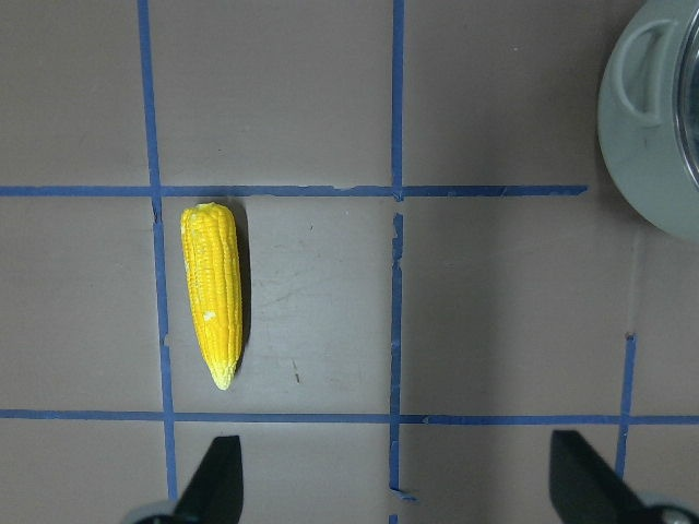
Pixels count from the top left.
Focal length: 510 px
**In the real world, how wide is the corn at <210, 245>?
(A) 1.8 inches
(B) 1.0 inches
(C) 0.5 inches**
(A) 1.8 inches

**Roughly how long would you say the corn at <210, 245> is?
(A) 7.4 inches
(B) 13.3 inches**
(A) 7.4 inches

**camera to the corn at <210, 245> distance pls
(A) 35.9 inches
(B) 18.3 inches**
(B) 18.3 inches

